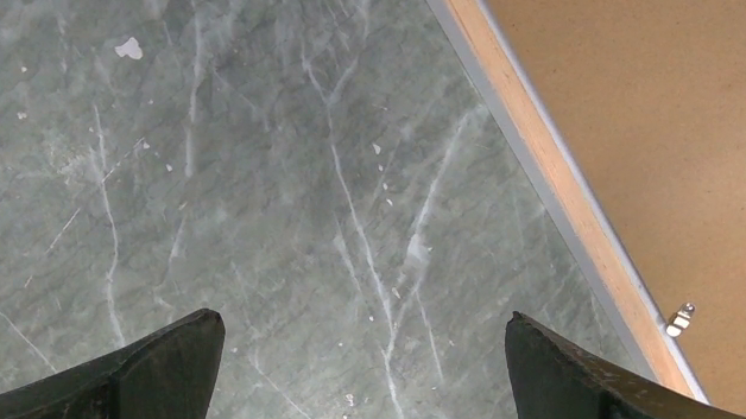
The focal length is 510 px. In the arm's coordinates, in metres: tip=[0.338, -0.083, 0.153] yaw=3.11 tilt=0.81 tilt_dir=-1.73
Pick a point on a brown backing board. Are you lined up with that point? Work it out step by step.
Brown backing board: at (707, 75)
Where the gripper would land, going straight down: (338, 269)
Error right in the picture ≈ 0.175 m
Error up in the picture ≈ 0.102 m
Picture right, in the arm's axes = (cos(yaw), sin(yaw)) = (cos(3.11), sin(3.11)) = (-1.000, 0.032)
Picture up, in the arm's axes = (-sin(yaw), cos(yaw)) = (-0.032, -1.000)
Move = error right × picture right + error up × picture up = 0.175 × (-1.000, 0.032) + 0.102 × (-0.032, -1.000) = (-0.178, -0.096) m
New position = tip + move = (0.338, -0.083) + (-0.178, -0.096) = (0.160, -0.179) m
Length of the move = √((-0.178)² + (-0.096)²) = 0.202 m
Lined up (within 0.02 m)? 0.202 ≥ 0.02, so no
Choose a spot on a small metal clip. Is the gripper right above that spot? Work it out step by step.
Small metal clip: at (678, 322)
Where the gripper would land, going straight down: (338, 269)
Error right in the picture ≈ 0.206 m
Error up in the picture ≈ -0.032 m
Picture right, in the arm's axes = (cos(yaw), sin(yaw)) = (cos(3.11), sin(3.11)) = (-1.000, 0.032)
Picture up, in the arm's axes = (-sin(yaw), cos(yaw)) = (-0.032, -1.000)
Move = error right × picture right + error up × picture up = 0.206 × (-1.000, 0.032) + (-0.032) × (-0.032, -1.000) = (-0.205, 0.039) m
New position = tip + move = (0.338, -0.083) + (-0.205, 0.039) = (0.133, -0.044) m
Length of the move = √((-0.205)² + 0.039²) = 0.209 m
Lined up (within 0.02 m)? 0.209 ≥ 0.02, so no
